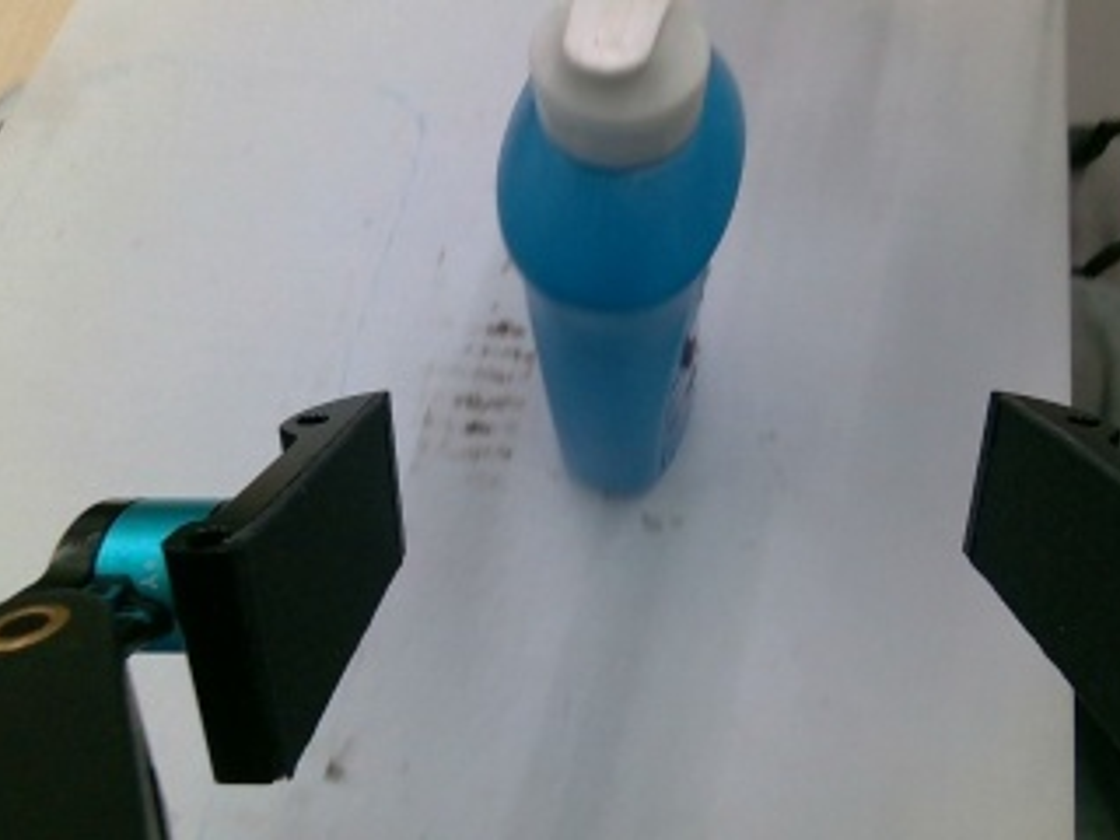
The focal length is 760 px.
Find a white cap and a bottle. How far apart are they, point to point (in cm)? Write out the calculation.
White cap: at (621, 54), depth ≈ 12.3 cm
Bottle: at (621, 148), depth ≈ 13.6 cm
Offset in the image plane ≈ 1.1 cm
Depth offset = 13.6 − 12.3 = 1.3 cm
Total distance = √(offset in the image plane² + depth offset²) = √(1.1² + 1.3²) = 1.7 cm
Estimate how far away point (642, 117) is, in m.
0.131
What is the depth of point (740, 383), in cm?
31.8
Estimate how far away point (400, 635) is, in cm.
28.5
